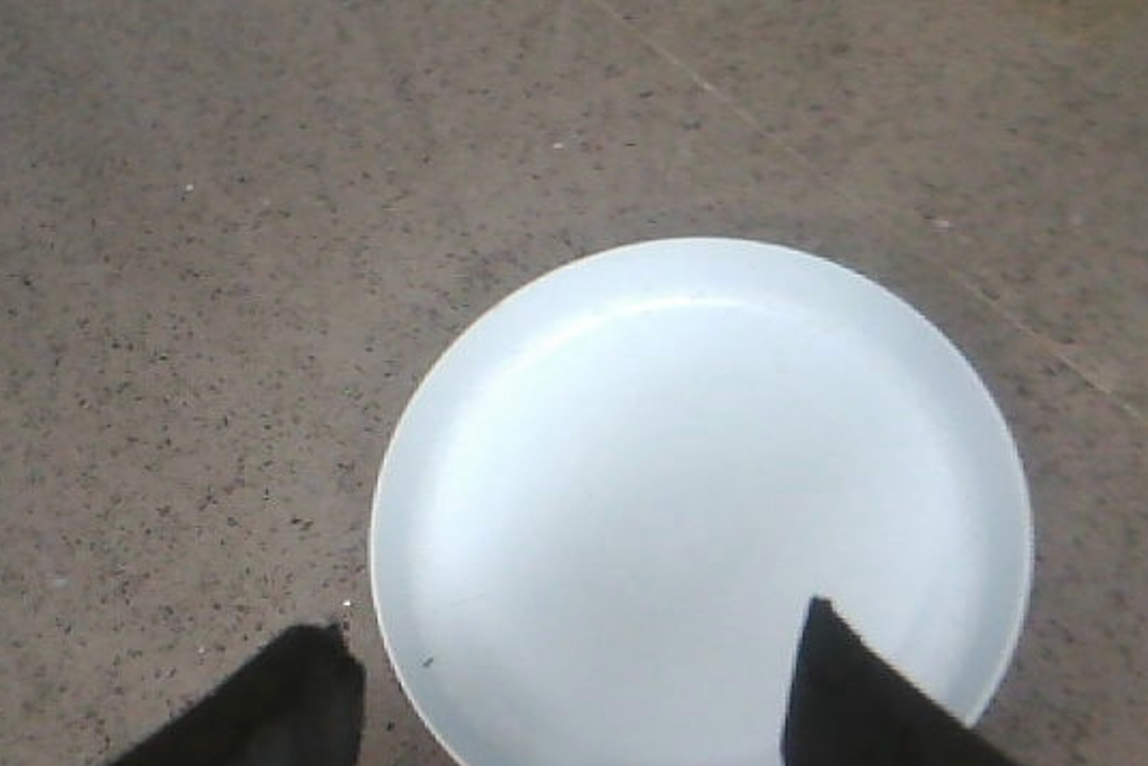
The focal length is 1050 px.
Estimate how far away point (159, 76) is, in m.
0.411
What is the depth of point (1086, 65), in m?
0.360
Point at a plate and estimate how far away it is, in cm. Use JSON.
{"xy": [687, 436], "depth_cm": 32.7}
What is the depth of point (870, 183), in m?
0.355
